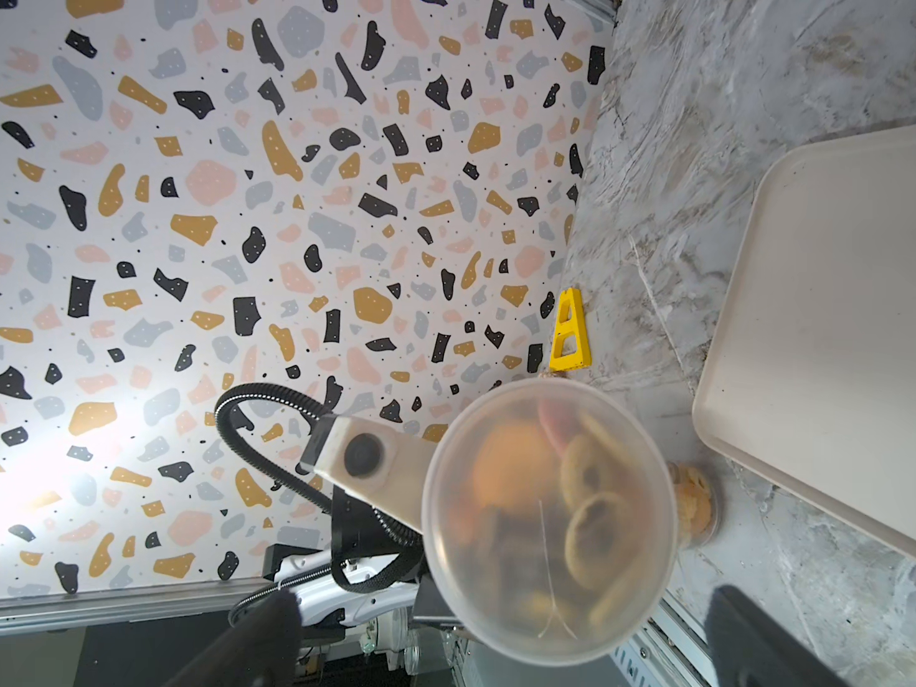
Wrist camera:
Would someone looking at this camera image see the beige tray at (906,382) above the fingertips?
Yes.
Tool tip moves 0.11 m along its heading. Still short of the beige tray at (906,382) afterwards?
Yes.
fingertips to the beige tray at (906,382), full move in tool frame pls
Shift 0.283 m right, 0.052 m down and 0.202 m forward.
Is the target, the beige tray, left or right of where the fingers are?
Right, judging by the image.
